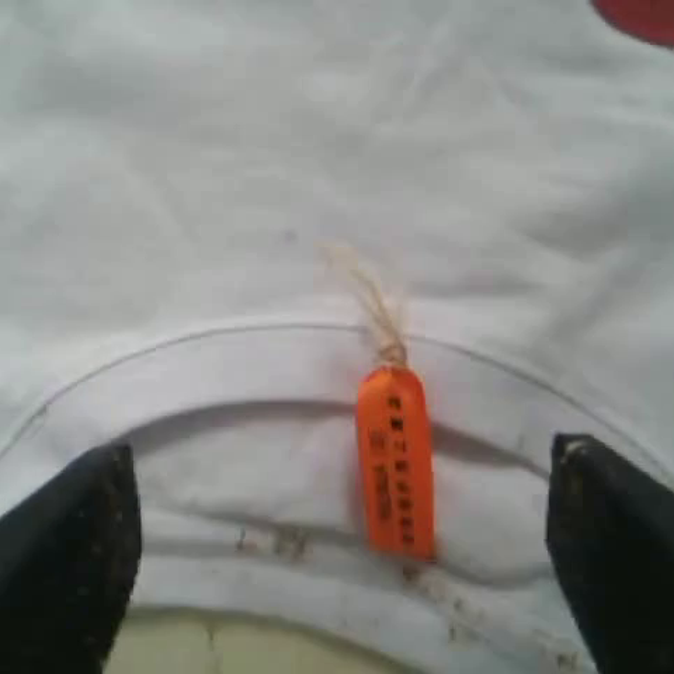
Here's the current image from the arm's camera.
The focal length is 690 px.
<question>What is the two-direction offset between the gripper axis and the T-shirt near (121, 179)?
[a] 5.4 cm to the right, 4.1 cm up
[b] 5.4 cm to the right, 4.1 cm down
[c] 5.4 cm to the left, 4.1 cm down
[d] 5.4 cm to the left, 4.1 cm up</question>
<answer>d</answer>
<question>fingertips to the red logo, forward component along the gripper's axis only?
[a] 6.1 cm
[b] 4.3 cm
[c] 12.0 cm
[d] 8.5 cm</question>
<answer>a</answer>
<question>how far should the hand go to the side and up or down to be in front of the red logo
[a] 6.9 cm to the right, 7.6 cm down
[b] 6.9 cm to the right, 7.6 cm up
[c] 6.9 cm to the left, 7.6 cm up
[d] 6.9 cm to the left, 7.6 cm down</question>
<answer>b</answer>
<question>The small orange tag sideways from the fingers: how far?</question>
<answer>1.2 cm to the right</answer>
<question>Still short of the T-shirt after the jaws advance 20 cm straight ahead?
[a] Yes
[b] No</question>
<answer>b</answer>
